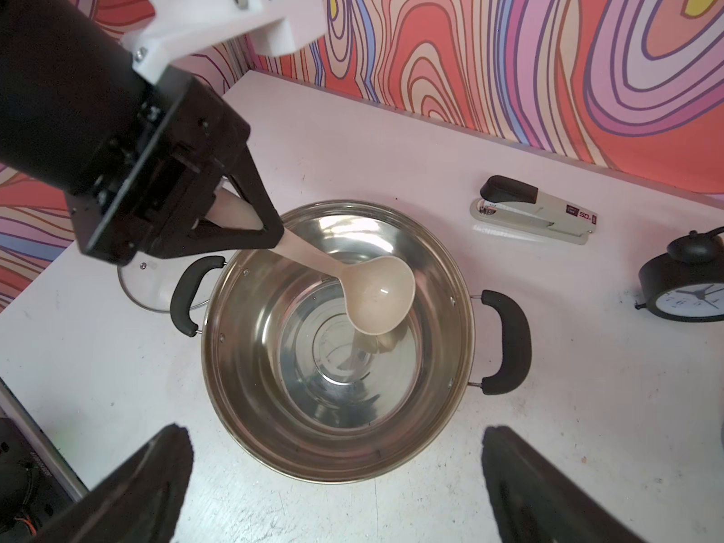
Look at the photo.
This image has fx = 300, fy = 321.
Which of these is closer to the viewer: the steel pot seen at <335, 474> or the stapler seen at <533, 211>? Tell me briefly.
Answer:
the steel pot
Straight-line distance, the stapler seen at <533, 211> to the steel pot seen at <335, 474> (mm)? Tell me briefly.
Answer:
Close to 386 mm.
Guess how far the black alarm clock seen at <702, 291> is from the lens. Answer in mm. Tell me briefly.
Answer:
I'd say 342 mm.
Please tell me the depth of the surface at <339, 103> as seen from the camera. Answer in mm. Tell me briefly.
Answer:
I'd estimate 626 mm.
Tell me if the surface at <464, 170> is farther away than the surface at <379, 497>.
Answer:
yes
